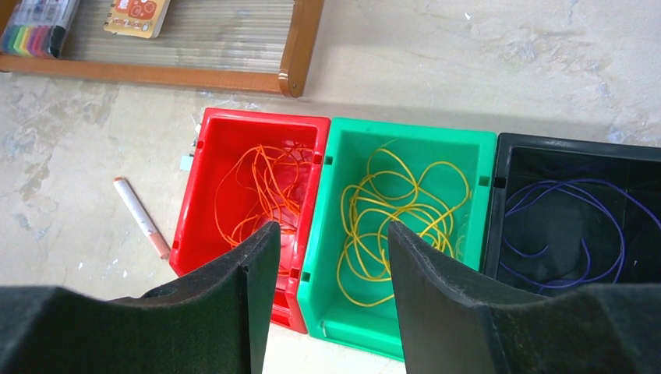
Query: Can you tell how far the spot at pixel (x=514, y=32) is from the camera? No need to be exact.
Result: around 31 centimetres
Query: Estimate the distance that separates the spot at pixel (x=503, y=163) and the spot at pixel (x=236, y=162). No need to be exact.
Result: around 23 centimetres
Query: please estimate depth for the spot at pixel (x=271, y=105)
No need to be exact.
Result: around 37 centimetres
